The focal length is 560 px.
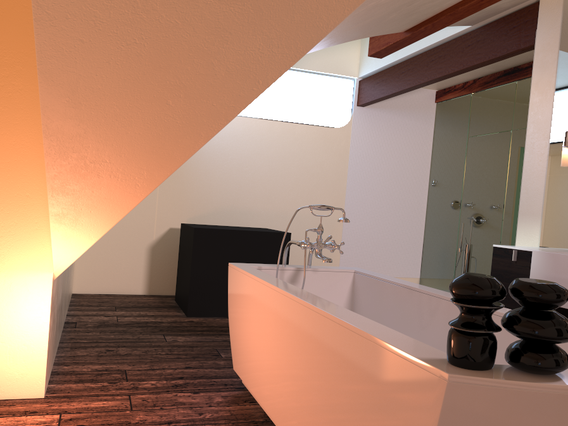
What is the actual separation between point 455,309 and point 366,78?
437cm

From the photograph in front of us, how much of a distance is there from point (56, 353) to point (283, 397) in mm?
1836

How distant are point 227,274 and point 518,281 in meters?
3.77

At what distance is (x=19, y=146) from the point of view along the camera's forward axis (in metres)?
2.58

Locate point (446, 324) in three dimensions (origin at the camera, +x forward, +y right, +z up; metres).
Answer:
(2.35, 0.68, -0.47)

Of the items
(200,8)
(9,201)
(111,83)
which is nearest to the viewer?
(200,8)

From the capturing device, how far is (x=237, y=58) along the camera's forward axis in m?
1.50

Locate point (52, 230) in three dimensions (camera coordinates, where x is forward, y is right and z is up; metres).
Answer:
(2.26, -0.93, -0.07)

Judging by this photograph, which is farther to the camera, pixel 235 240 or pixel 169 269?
pixel 169 269

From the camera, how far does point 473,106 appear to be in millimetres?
6043

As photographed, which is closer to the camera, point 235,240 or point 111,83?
point 111,83

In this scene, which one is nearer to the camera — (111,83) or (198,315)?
(111,83)

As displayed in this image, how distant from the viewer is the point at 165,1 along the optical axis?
52.1 inches

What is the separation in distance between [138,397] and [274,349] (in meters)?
0.90

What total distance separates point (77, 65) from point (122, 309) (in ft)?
12.2

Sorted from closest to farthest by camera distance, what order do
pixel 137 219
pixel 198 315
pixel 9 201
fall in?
pixel 9 201 → pixel 198 315 → pixel 137 219

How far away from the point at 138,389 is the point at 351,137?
422 cm

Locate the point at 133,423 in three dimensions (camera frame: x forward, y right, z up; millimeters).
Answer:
(2443, -659, -923)

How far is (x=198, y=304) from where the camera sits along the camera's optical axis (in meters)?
4.78

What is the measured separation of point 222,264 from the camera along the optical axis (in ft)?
15.8

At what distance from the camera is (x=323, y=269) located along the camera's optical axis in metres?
3.18

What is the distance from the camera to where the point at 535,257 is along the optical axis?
2.98m

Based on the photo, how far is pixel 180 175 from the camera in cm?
579
